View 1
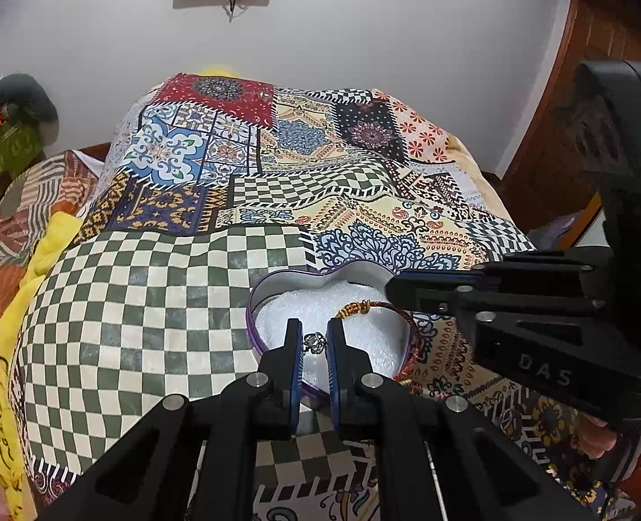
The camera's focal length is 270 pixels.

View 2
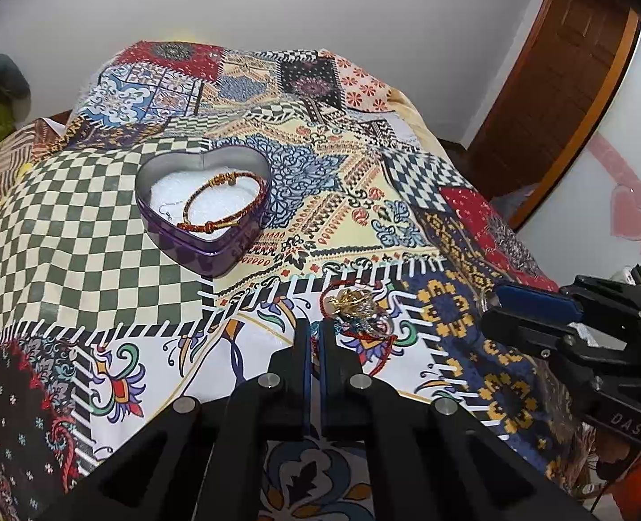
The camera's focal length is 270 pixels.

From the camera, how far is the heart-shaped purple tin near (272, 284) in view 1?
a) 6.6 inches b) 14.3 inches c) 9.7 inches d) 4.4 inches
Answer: a) 6.6 inches
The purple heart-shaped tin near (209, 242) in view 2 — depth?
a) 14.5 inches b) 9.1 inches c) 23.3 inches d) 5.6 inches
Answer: d) 5.6 inches
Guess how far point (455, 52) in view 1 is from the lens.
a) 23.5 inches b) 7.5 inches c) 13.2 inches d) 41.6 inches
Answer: d) 41.6 inches
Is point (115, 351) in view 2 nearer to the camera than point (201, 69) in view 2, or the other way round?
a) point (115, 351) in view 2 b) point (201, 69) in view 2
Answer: a) point (115, 351) in view 2
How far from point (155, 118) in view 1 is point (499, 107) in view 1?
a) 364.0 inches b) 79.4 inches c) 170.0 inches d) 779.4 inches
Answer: b) 79.4 inches
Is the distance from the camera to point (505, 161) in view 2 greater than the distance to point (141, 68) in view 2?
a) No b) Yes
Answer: b) Yes
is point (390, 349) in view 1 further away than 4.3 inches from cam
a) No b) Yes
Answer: b) Yes
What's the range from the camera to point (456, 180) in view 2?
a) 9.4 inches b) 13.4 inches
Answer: b) 13.4 inches
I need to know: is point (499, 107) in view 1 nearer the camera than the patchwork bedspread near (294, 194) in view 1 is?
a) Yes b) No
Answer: b) No
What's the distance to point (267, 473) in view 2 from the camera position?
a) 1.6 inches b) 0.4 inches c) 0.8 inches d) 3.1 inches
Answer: d) 3.1 inches
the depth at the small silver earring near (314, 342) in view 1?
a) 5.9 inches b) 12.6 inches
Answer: a) 5.9 inches
